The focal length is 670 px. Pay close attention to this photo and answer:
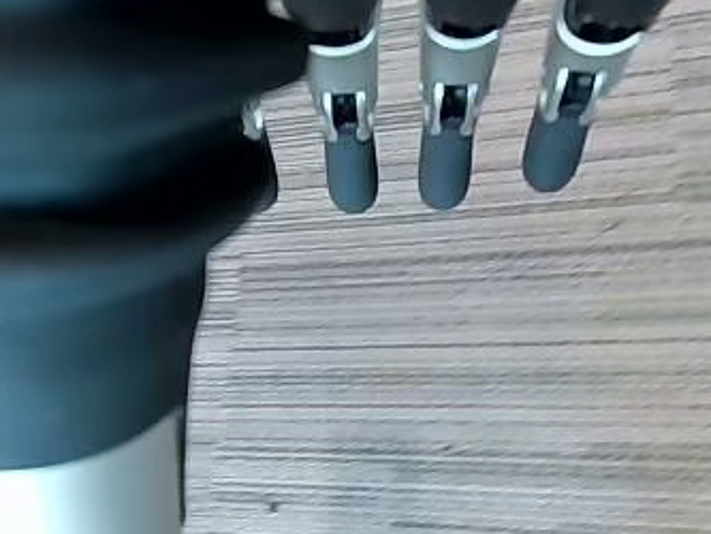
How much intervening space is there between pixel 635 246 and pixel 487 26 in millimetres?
542

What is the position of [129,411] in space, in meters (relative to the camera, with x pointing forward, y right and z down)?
(0.060, -0.021, 0.013)

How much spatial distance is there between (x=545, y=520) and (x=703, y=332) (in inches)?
8.15

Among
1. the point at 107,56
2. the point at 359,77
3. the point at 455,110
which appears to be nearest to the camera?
the point at 107,56

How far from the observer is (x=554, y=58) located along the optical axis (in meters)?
0.148

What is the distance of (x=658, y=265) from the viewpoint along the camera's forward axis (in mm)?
616

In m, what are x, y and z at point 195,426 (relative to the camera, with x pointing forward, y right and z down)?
(0.672, -0.163, 0.164)

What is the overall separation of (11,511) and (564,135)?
0.156 metres

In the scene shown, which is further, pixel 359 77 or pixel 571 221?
pixel 571 221

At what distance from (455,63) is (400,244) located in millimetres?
538

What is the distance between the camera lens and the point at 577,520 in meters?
0.556

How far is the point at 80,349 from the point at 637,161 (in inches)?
26.57

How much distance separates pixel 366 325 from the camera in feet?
2.184

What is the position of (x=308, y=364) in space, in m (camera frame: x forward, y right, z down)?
(0.666, -0.045, 0.098)

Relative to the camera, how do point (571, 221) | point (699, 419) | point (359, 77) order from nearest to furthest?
point (359, 77) → point (699, 419) → point (571, 221)

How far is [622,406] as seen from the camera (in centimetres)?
58.0

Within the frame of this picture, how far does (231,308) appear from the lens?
71.0cm

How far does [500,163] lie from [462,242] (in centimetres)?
8.9

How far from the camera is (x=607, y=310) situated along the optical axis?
0.613 meters

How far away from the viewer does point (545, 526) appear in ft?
1.834

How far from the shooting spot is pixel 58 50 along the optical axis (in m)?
0.043

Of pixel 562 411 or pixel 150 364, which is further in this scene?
pixel 562 411

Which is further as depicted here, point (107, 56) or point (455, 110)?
point (455, 110)
